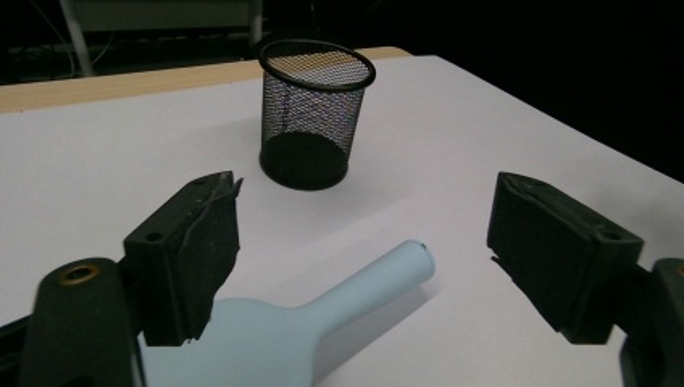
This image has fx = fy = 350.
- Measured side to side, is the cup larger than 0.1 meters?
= no
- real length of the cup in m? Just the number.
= 0.127
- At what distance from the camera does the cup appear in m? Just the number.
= 0.313
